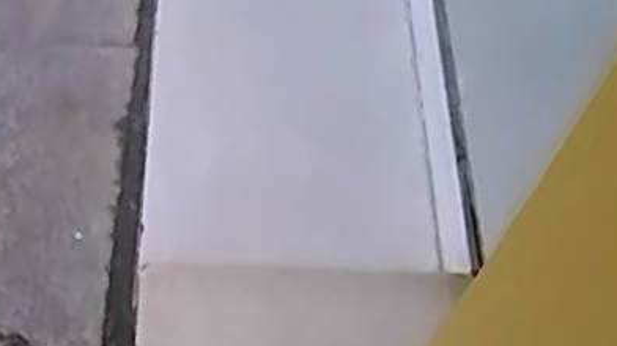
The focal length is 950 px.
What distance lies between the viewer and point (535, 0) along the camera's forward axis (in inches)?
72.98

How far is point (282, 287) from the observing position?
0.941 m

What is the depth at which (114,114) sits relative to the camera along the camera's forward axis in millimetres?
1259

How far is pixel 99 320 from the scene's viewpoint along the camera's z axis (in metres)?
1.087

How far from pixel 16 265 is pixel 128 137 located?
231 mm

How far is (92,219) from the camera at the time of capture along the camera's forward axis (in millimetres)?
1180

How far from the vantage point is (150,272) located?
3.076ft

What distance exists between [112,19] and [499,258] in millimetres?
852

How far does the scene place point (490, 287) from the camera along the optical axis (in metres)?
0.713

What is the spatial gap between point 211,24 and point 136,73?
30.2 cm

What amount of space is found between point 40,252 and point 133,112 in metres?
0.240

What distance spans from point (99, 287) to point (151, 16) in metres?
0.446

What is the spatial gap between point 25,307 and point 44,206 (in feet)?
0.496

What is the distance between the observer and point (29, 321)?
1.073 meters

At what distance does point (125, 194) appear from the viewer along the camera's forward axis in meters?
1.194

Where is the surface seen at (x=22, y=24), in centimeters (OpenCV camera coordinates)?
(-41.6, -21.8, 136.8)

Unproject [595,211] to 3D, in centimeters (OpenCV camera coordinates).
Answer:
(18.1, 2.5, 62.8)

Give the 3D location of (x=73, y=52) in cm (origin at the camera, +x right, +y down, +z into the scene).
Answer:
(-33.7, -17.3, 134.9)
